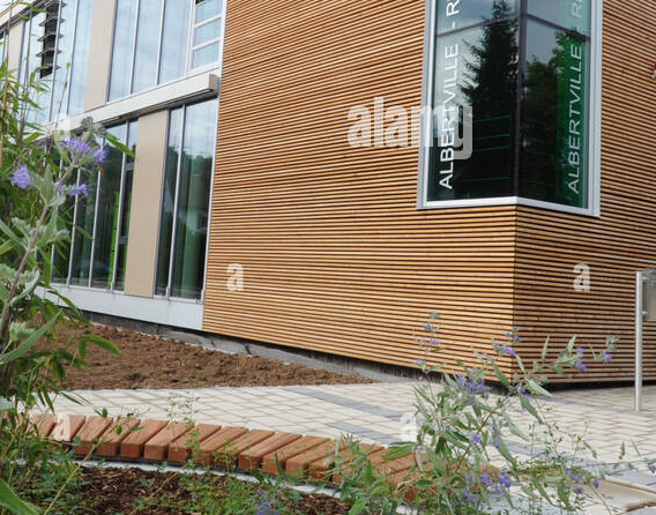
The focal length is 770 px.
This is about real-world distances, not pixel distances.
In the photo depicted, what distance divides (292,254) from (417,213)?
250cm

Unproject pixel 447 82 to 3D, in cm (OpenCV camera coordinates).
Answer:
(138, -202, 866)

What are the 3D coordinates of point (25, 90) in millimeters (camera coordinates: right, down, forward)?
(-828, -467, 2197)

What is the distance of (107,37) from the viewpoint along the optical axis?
18.0 meters

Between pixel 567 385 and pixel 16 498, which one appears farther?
pixel 567 385

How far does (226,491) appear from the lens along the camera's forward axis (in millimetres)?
2766

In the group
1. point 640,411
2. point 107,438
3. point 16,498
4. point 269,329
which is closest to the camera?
point 16,498

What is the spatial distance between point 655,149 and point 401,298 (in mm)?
3834

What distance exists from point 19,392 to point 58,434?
1.44 meters

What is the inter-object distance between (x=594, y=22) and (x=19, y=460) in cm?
818

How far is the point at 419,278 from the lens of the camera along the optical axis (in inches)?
344

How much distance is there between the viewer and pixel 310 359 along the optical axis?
10373 mm

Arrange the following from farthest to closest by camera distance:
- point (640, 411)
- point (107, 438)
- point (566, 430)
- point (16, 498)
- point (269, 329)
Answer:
1. point (269, 329)
2. point (640, 411)
3. point (566, 430)
4. point (107, 438)
5. point (16, 498)

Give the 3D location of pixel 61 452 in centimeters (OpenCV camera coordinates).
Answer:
(-94, 69, 297)

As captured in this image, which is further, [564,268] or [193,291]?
[193,291]

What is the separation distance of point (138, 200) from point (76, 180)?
46.7 ft

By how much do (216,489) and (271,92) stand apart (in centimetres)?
927

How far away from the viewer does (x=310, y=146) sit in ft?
34.8

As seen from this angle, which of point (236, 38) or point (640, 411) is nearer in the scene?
point (640, 411)

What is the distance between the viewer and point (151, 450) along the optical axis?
3.47 m

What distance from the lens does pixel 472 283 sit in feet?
26.8

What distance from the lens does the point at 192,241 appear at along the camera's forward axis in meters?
13.5

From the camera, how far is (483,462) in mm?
2450
